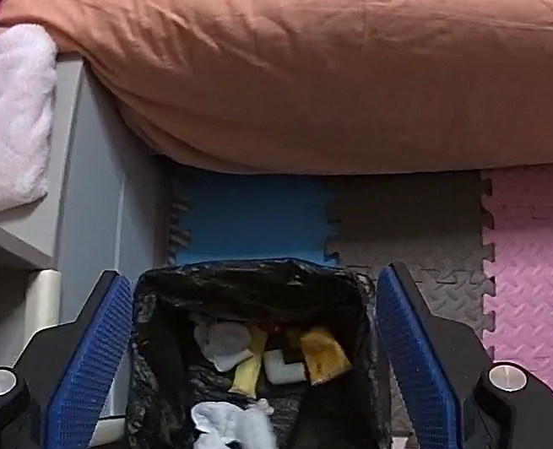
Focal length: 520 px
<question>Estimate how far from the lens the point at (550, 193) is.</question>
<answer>37 inches</answer>
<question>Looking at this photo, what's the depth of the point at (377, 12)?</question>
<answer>23 inches</answer>
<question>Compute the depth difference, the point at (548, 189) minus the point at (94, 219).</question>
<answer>11 inches</answer>
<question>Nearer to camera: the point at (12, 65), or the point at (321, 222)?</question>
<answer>the point at (12, 65)</answer>
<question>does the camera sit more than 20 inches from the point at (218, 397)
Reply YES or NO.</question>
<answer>YES</answer>
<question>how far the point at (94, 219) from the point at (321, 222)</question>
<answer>17 inches</answer>
